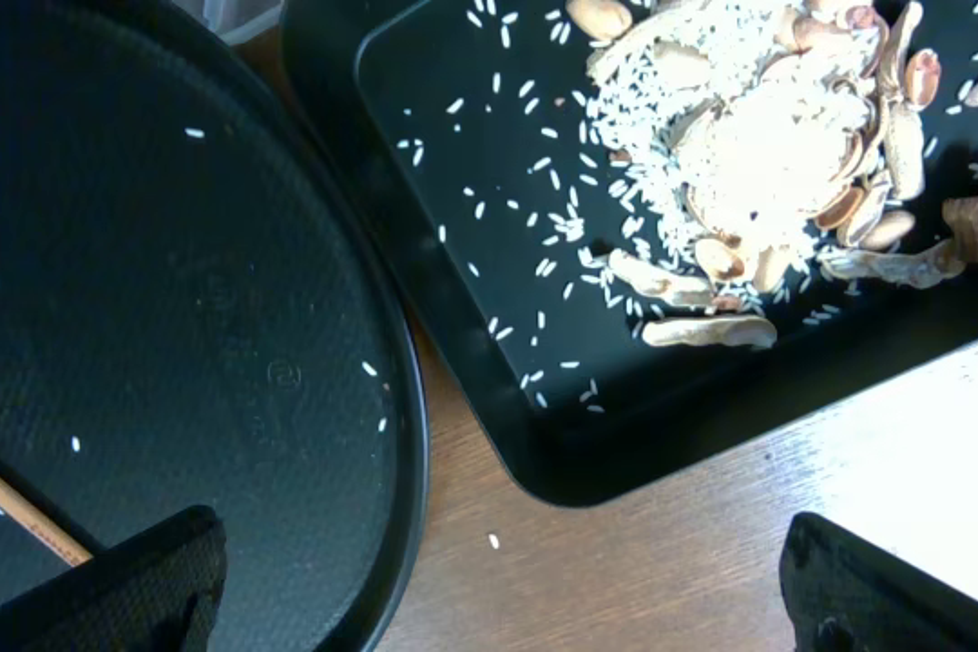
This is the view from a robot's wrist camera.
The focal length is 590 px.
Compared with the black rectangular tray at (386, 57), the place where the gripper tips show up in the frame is lower.
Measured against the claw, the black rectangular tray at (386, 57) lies left.
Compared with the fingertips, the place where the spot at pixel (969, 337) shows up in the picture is higher.
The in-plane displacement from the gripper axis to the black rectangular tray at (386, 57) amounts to 0.04 m to the left and 0.07 m up.
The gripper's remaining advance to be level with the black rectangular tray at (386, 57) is 0.15 m.
